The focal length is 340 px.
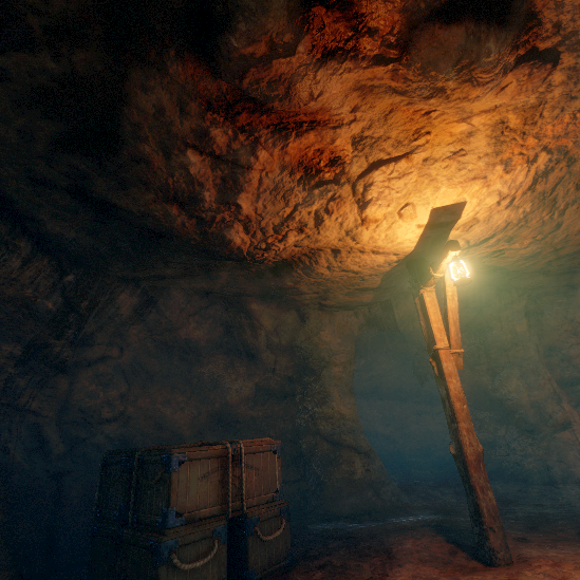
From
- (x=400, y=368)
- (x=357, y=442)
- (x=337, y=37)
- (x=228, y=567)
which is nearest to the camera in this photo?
(x=337, y=37)

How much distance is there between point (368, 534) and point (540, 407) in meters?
7.00

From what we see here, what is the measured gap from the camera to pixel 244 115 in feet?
12.1

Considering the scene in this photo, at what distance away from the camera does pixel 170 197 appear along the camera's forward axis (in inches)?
173

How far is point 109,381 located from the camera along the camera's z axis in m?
7.75

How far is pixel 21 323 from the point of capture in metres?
6.28

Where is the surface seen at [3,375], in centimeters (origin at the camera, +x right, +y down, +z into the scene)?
(-533, 158, 627)

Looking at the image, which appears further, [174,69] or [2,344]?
[2,344]

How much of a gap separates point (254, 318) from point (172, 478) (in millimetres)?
5181

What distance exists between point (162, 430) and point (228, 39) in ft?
26.1

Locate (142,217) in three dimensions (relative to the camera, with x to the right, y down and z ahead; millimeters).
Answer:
(-2099, -1041, 4725)

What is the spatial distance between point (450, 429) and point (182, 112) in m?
5.90

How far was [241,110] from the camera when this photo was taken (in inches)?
143

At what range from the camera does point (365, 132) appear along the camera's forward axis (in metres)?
3.95

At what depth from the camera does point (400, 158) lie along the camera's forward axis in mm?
4332

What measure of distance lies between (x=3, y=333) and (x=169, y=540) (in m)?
4.95

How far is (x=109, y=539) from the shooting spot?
4785 mm

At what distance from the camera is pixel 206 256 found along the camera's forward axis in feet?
19.4

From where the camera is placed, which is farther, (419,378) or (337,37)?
(419,378)

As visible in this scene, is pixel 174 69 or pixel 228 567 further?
pixel 228 567

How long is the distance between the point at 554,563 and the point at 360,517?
4.10 meters

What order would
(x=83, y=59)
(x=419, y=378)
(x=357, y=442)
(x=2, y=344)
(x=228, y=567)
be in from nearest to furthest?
(x=83, y=59)
(x=228, y=567)
(x=2, y=344)
(x=357, y=442)
(x=419, y=378)

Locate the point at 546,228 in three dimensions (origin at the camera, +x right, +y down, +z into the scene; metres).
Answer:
(4.70, -1.14, 6.23)
